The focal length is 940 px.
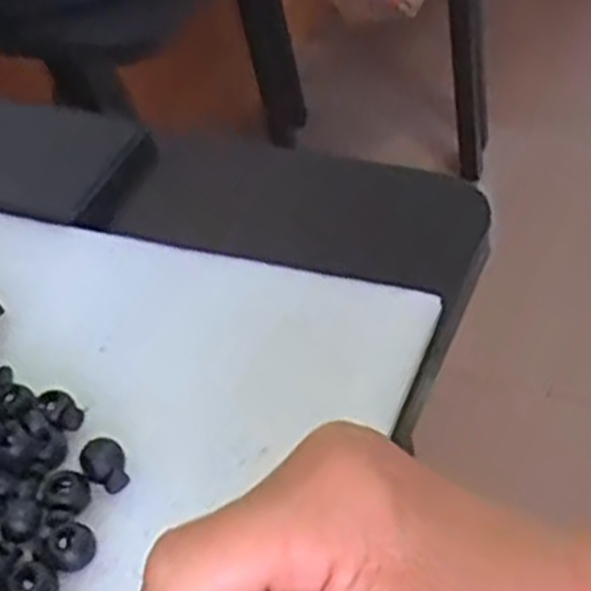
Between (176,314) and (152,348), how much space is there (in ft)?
0.060

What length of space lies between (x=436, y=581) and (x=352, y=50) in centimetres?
136.2

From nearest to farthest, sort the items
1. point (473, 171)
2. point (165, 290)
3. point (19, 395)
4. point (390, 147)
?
point (19, 395) < point (165, 290) < point (473, 171) < point (390, 147)

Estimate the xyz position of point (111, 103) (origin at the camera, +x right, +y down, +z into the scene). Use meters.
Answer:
(-0.122, -0.128, 0.635)

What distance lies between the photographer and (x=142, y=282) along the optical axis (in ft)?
1.318

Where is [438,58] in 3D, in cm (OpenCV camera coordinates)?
(20.6, -34.2, 134.4)

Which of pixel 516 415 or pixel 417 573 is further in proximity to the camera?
pixel 516 415

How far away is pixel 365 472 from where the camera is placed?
221 millimetres

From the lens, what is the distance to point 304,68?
5.291 feet

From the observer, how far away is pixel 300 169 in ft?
1.496

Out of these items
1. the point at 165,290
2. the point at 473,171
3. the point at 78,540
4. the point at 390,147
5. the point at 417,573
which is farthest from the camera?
the point at 390,147

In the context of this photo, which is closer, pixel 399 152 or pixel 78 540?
pixel 78 540

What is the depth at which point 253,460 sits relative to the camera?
1.086 ft

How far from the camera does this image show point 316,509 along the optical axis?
217mm

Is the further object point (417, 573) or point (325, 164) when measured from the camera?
point (325, 164)

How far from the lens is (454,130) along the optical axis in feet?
4.753

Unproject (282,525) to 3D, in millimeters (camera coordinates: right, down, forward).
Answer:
(-3, 53, 218)

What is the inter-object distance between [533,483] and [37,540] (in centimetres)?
111.3

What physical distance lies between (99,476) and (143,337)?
0.233 feet

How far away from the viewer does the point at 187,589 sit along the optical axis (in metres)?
0.225

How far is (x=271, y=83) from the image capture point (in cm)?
148.8

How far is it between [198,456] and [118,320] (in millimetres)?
81

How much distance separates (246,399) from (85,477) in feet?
0.207
